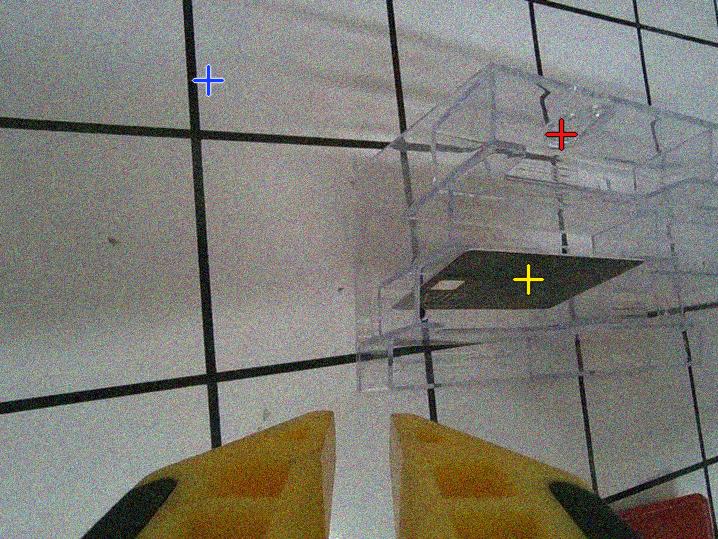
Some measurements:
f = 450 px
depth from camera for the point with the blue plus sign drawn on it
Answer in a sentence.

In this image, the depth of the point with the blue plus sign drawn on it is roughly 188mm.

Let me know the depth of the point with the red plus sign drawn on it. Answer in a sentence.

From the lens, the point with the red plus sign drawn on it is about 266mm away.

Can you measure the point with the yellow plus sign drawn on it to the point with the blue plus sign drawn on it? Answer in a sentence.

The segment joining the point with the yellow plus sign drawn on it and the point with the blue plus sign drawn on it has a length of 155mm.

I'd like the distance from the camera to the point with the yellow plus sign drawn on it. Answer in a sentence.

The camera is separated from the point with the yellow plus sign drawn on it by 170mm.

